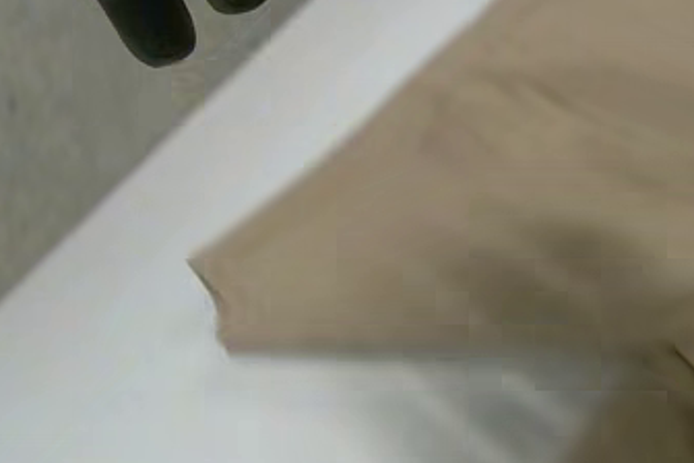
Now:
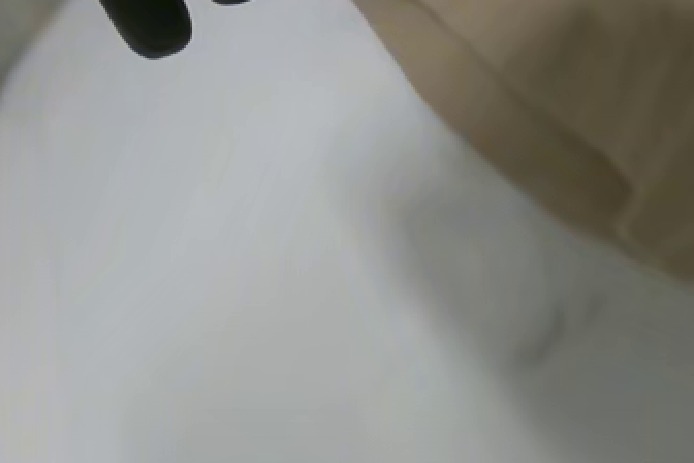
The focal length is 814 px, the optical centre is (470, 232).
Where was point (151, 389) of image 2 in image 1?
out of view
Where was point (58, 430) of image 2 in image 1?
out of view
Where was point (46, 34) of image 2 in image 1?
out of view
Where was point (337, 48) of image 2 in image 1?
out of view
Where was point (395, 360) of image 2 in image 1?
out of view
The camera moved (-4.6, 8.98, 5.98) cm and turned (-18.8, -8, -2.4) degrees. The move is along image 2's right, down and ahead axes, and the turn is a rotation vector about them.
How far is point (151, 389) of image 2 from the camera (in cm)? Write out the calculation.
Same point in image 1: out of view, so can't triangulate
Estimated depth ≈ 31.0 cm
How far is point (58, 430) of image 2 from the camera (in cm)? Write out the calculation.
Same point in image 1: out of view, so can't triangulate
Estimated depth ≈ 34.7 cm
